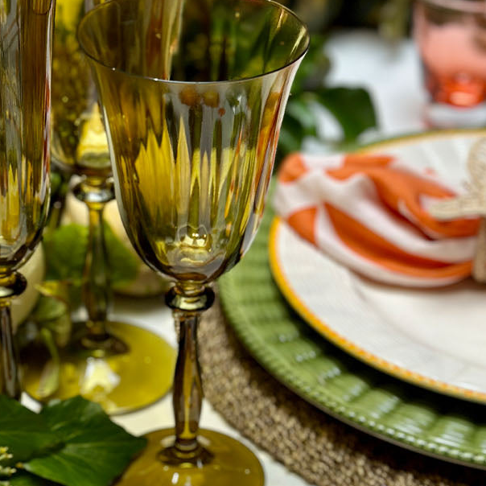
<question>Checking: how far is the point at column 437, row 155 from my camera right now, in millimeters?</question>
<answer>851mm</answer>
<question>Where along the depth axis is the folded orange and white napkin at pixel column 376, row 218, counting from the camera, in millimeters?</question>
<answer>787mm</answer>
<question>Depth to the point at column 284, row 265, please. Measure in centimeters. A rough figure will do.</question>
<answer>77cm</answer>
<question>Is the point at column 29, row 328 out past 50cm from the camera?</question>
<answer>yes</answer>
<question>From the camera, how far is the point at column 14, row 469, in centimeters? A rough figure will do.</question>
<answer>67cm</answer>
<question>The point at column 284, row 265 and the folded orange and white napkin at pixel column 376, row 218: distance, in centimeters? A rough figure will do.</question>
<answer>5cm</answer>
